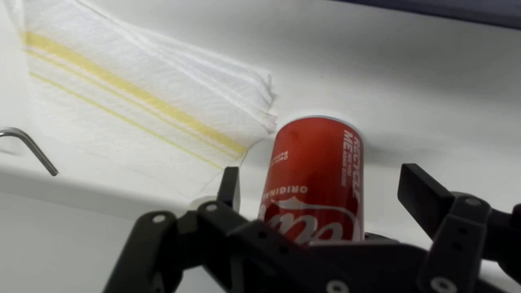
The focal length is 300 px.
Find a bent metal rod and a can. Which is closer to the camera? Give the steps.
Bent metal rod: pixel (35, 150), depth: about 28.0 cm
Can: pixel (316, 162), depth: about 15.6 cm
Depths: 15.6 < 28.0
Closer: can
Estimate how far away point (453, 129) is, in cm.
16.6
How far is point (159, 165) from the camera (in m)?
0.26
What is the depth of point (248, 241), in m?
0.09
